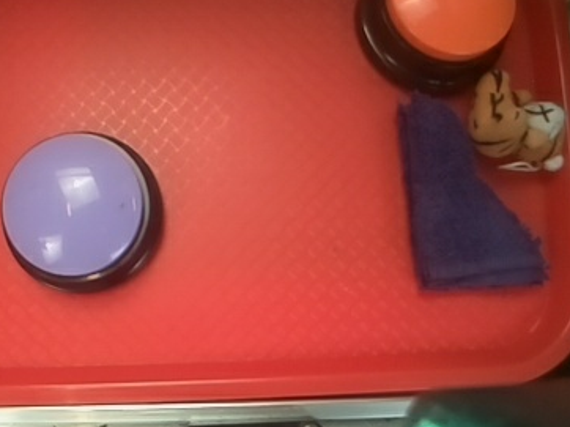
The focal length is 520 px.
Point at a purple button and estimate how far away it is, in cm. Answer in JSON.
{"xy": [82, 200], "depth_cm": 26.5}
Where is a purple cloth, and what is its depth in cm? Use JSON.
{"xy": [471, 241], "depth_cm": 28.5}
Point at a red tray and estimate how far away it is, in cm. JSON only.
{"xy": [183, 29], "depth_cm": 30.2}
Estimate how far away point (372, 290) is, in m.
0.299
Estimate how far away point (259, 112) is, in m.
0.301
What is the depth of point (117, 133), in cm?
30.0
